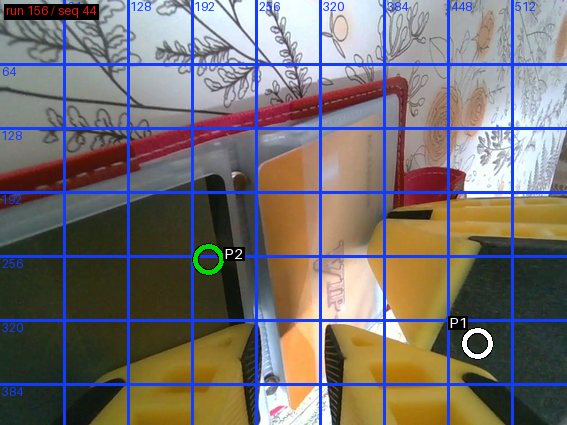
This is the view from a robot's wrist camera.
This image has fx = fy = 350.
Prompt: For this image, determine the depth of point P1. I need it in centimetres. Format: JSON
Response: {"value_cm": 8.5}

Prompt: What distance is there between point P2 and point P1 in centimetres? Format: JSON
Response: {"value_cm": 6.9}

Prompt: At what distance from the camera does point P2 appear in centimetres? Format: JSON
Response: {"value_cm": 7.6}

